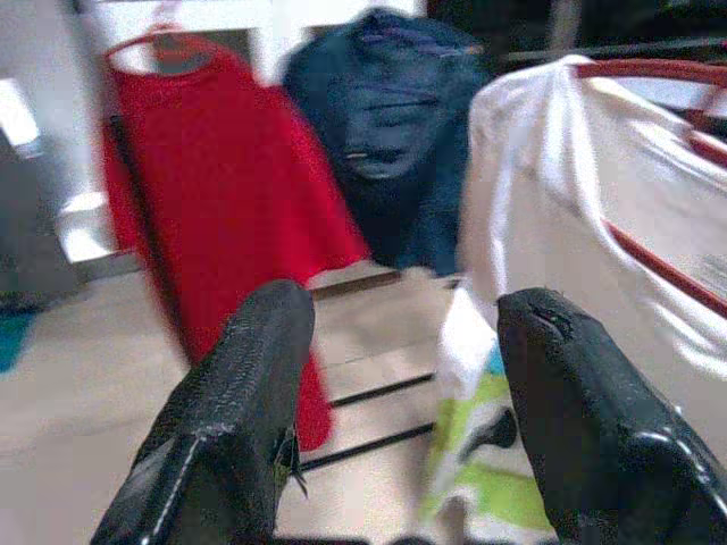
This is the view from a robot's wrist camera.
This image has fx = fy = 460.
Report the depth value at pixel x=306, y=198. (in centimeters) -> 53.9 cm
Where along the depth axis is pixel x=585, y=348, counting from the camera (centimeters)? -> 7.0 cm
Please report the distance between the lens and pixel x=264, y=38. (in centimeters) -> 97.5 cm
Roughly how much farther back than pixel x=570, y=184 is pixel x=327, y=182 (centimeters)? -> 15.0 cm
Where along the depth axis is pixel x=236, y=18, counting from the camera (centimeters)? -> 93.5 cm
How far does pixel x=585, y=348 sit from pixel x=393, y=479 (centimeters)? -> 91.6 cm
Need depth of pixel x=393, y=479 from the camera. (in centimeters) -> 89.8 cm
